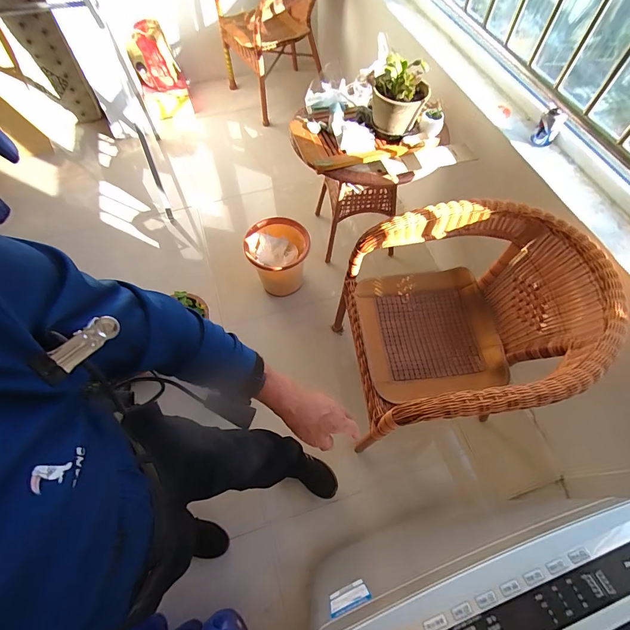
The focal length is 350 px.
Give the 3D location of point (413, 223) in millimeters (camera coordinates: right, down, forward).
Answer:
(288, -267, 1015)

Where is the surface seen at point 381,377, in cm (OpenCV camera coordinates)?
(19.7, 18.5, 103.2)

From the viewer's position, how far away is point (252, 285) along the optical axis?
70.46 inches

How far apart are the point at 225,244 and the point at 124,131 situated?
1053mm

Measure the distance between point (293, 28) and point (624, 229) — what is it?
216.1cm

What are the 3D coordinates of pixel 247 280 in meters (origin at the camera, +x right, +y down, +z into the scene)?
(-0.349, -0.178, 1.811)

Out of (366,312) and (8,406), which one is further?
(366,312)

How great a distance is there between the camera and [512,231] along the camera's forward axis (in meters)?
0.99

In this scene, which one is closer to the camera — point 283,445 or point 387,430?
point 387,430

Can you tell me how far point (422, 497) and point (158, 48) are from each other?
283.4 centimetres

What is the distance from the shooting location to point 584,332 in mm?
835

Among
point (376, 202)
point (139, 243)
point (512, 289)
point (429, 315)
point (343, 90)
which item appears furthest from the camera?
point (139, 243)

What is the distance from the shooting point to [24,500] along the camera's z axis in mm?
206

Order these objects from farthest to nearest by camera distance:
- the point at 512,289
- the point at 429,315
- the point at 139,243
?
1. the point at 139,243
2. the point at 429,315
3. the point at 512,289

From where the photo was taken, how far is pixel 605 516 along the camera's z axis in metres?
0.48

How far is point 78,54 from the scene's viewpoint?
191.2 centimetres

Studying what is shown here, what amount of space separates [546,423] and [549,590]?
0.93 m

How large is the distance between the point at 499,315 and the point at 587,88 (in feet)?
2.60

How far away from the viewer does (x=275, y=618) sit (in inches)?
42.93

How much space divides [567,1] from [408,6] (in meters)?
0.84

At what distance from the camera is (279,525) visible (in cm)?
121.4

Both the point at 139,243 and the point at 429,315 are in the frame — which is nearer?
the point at 429,315

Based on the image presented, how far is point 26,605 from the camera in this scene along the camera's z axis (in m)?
0.20
